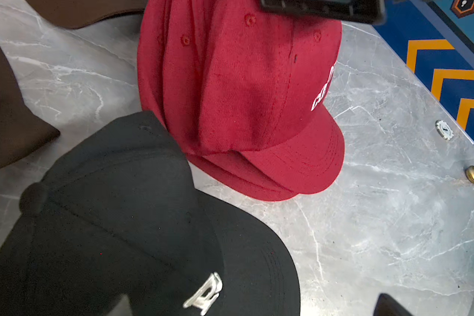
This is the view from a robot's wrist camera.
In the image, which direction should the red cap @ (x=271, y=55) be nudged to increase its distance from the black cap @ (x=118, y=230), left or right?
right
Suppose a straight sweep across the picture passes the black cap @ (x=118, y=230) and then the red cap @ (x=271, y=55). Does it end on the left or right side?
right
If objects in the photo were listed from top to bottom, which of the red cap @ (x=271, y=55) or the black cap @ (x=118, y=230) would come earlier?
the red cap
